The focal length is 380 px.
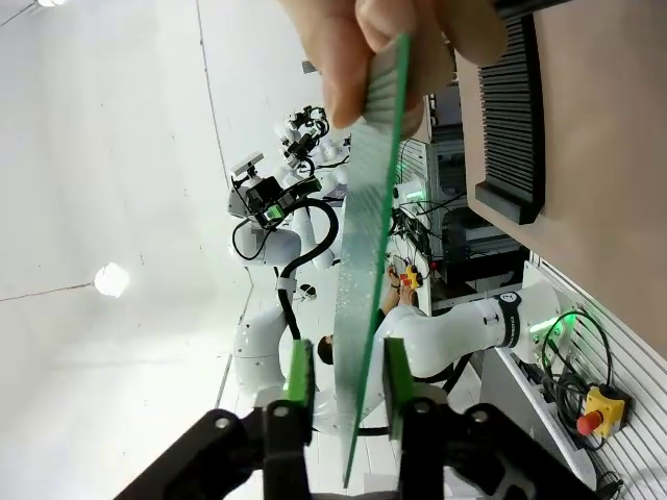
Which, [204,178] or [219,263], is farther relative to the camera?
[219,263]

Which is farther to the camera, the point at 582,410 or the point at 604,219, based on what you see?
the point at 582,410

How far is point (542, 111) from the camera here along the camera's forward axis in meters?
0.48

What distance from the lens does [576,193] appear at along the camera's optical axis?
0.44m

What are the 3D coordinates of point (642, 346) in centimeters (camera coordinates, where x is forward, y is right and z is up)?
(47.4, 52.6, -15.4)

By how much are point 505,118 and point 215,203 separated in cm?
449.2

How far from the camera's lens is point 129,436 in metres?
2.87

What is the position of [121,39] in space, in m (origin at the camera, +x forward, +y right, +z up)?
(3.485, -2.585, 2.635)

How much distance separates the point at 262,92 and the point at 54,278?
11.913ft

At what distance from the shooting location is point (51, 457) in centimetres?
244.2

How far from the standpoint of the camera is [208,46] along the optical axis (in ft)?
12.46

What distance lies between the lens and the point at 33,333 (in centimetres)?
352.9

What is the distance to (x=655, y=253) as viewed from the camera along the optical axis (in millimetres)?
303

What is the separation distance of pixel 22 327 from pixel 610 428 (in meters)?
5.18

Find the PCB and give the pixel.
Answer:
(371, 239)

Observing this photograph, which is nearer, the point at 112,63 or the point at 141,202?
the point at 112,63

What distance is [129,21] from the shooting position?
3.42 metres

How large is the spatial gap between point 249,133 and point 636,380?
176.85 inches
